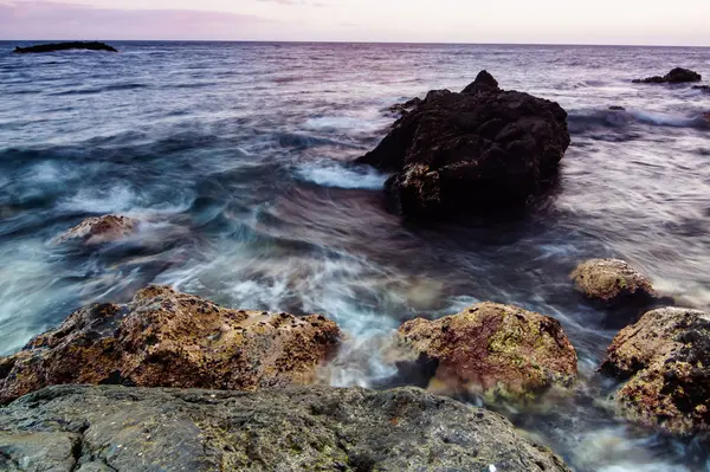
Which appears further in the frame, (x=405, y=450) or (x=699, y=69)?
(x=699, y=69)

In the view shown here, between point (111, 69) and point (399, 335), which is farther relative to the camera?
point (111, 69)

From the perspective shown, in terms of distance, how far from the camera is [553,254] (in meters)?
7.68

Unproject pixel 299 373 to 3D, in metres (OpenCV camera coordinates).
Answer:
(-0.53, 1.32, 4.17)

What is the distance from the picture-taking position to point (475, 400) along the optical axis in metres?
4.12

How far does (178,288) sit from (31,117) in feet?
55.2

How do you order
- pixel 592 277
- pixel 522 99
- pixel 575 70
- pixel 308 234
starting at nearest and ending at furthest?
pixel 592 277, pixel 308 234, pixel 522 99, pixel 575 70

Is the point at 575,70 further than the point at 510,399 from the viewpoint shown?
Yes

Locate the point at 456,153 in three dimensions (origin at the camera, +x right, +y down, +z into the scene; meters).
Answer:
(2.08, -1.70, 8.96)

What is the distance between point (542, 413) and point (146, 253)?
6.79m

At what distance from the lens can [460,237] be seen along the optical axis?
830 cm

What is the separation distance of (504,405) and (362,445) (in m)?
2.12

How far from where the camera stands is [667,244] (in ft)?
27.1

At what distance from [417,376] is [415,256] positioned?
3.41 metres

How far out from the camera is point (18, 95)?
961 inches

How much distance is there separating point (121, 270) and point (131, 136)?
1030 centimetres

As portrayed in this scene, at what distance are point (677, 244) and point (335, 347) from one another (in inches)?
283

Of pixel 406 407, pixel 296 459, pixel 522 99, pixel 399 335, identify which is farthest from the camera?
pixel 522 99

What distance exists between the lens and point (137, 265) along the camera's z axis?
291 inches

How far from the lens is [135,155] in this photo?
13.8m

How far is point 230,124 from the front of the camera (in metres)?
18.0

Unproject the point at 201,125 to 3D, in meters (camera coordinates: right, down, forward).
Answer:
(-6.22, -4.47, 17.67)

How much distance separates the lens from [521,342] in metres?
4.30
